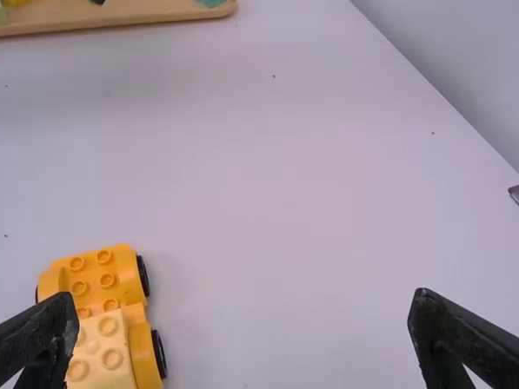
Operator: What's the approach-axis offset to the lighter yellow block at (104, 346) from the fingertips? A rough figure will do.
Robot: ~5 cm
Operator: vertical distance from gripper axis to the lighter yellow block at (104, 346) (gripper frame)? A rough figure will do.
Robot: down 7 cm
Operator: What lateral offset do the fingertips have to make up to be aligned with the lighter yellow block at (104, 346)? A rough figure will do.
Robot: left 7 cm
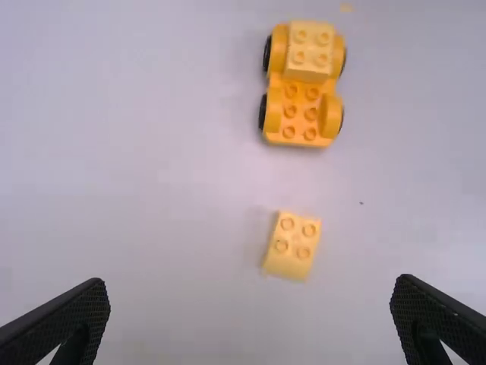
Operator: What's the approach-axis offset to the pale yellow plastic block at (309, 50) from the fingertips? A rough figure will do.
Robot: ~16 cm
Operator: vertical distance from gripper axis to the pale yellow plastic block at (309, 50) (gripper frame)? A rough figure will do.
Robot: up 7 cm
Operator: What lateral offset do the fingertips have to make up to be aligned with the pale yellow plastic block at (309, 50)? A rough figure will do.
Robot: right 4 cm
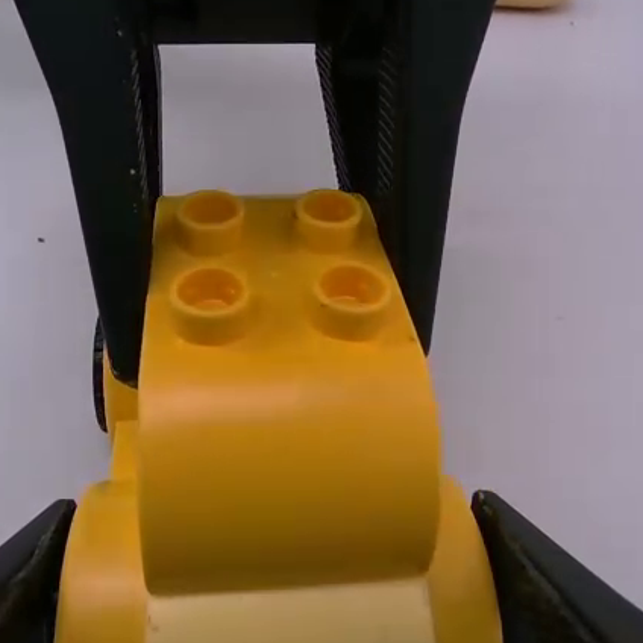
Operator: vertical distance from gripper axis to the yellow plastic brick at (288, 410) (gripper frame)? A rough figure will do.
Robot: up 3 cm
